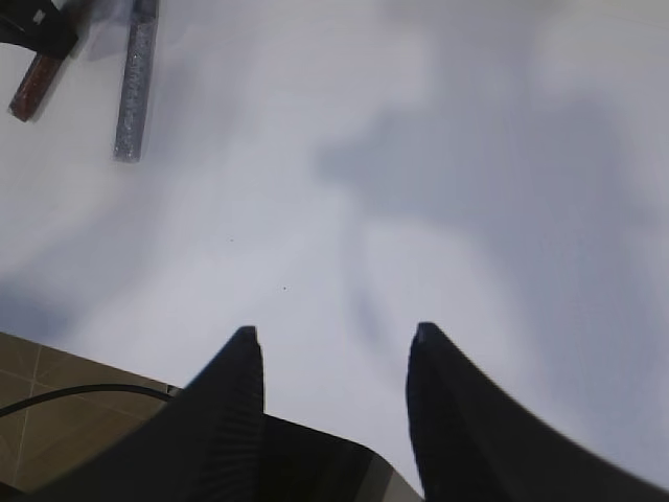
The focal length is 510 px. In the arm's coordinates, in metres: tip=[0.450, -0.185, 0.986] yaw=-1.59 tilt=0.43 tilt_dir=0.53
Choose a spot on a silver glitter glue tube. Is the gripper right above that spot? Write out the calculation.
Silver glitter glue tube: at (133, 107)
Where the gripper would land: (401, 250)
Gap right in the picture ≈ -0.182 m
Gap up in the picture ≈ 0.095 m
Picture right, in the arm's axes = (cos(yaw), sin(yaw)) = (cos(-1.59), sin(-1.59)) = (-0.019, -1.000)
Picture up, in the arm's axes = (-sin(yaw), cos(yaw)) = (1.000, -0.019)
Move = gap right × picture right + gap up × picture up = -0.182 × (-0.019, -1.000) + 0.095 × (1.000, -0.019) = (0.098, 0.180) m
Goal = tip + move = (0.450, -0.185) + (0.098, 0.180) = (0.548, -0.005) m
Distance to move = √(0.098² + 0.180²) = 0.205 m
Lined up (within 0.02 m)? 0.205 ≥ 0.02, so no
